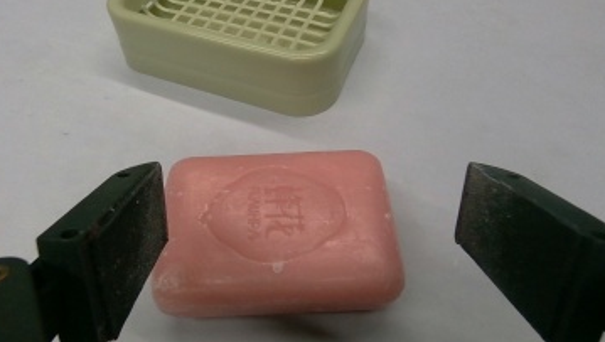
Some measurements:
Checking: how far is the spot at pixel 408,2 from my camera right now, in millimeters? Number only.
232

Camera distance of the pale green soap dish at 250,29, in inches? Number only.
7

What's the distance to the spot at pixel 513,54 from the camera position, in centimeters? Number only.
21

